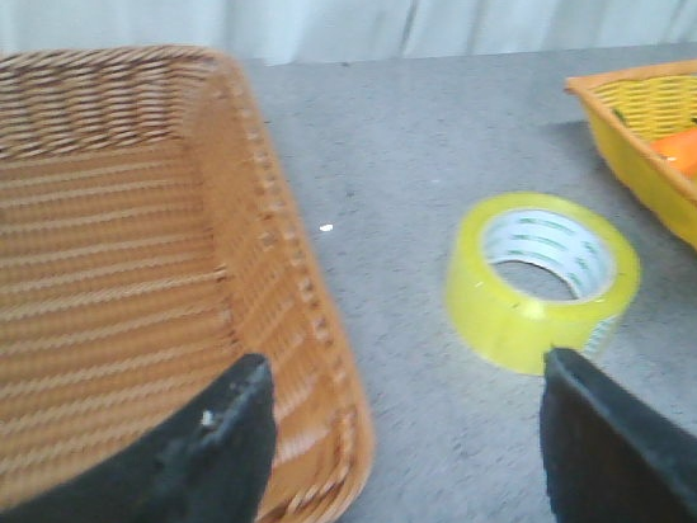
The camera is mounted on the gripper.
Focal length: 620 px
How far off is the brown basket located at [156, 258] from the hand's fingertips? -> 28.7 centimeters from the fingertips.
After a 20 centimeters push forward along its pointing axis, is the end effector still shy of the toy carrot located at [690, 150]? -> Yes.
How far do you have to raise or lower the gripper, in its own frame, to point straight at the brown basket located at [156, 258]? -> Shift 6.2 centimeters down.
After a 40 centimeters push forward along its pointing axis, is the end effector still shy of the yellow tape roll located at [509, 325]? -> No.
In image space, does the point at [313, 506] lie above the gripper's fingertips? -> No.
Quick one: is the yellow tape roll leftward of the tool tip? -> No.
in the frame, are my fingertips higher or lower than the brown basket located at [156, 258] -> The fingertips are lower in the frame.
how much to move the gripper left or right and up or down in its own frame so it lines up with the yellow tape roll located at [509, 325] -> Go 6.1 centimeters right and 9.2 centimeters down.
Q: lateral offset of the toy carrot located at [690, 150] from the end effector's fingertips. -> It's 22.2 centimeters right.
